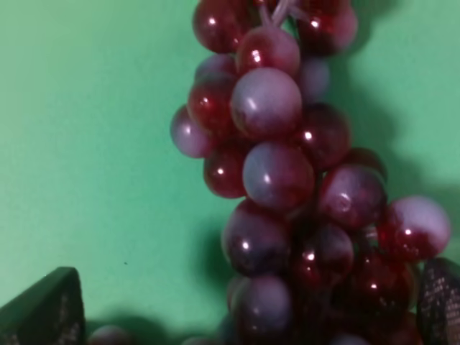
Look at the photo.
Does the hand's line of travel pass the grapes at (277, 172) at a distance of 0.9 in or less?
No

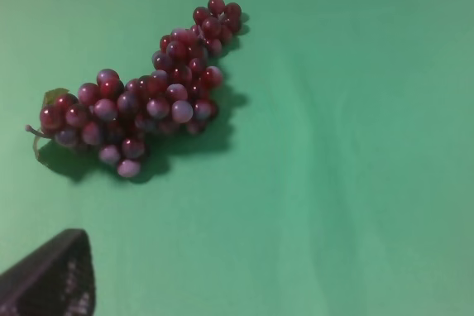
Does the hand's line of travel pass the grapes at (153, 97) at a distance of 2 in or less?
No

